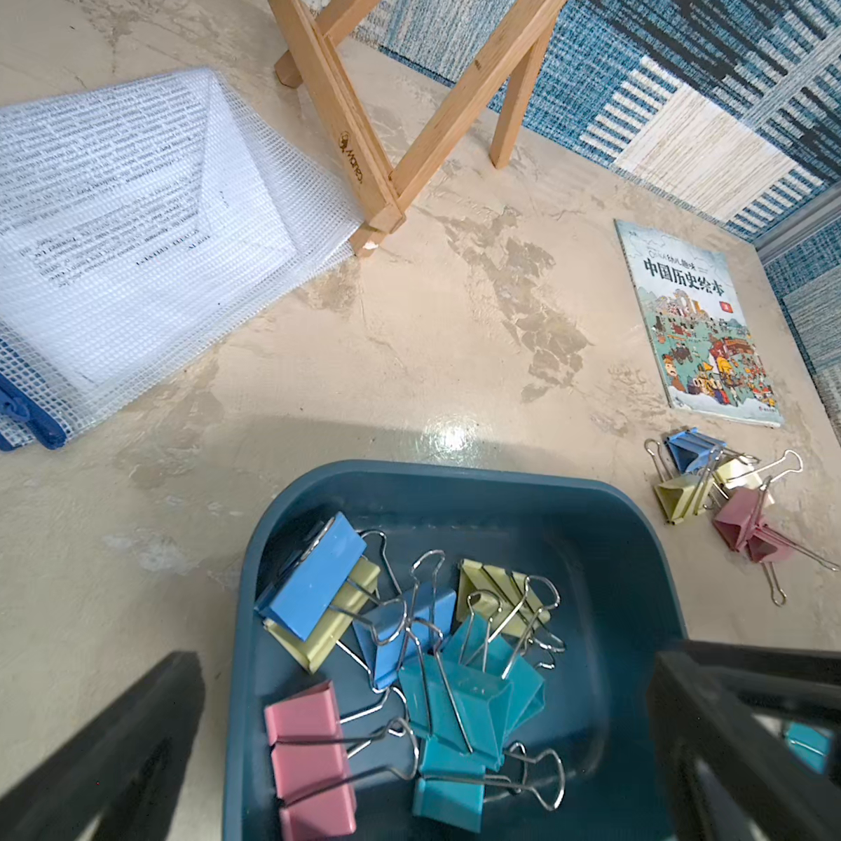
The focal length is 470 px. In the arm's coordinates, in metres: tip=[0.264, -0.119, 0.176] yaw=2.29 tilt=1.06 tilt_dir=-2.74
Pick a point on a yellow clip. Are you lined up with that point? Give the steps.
Yellow clip: at (310, 652)
Going straight down, the gripper lands at: (267, 684)
Gap right in the picture ≈ 0.011 m
Gap up in the picture ≈ 0.012 m
Picture right, in the arm's axes = (cos(yaw), sin(yaw)) = (cos(2.29), sin(2.29)) = (-0.659, 0.752)
Picture up, in the arm's axes = (-sin(yaw), cos(yaw)) = (-0.752, -0.659)
Move = gap right · picture right + gap up · picture up = 0.011 · (-0.659, 0.752) + 0.012 · (-0.752, -0.659) = (-0.016, 0.000) m
Goal = tip + move = (0.264, -0.119) + (-0.016, 0.000) = (0.248, -0.119) m
Length of the move = √((-0.016)² + 0.000²) = 0.016 m
Lined up (within 0.02 m)? 0.016 < 0.02, so yes
